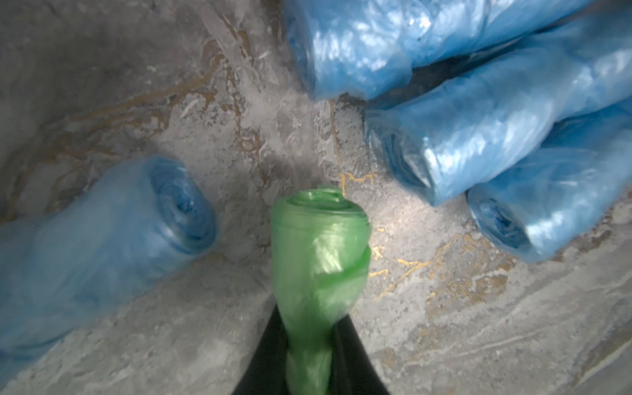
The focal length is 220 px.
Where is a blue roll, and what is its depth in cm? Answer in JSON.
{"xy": [457, 135], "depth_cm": 7.1}
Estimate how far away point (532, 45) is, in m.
0.077
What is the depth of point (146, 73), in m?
0.091
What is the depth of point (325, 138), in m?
0.103
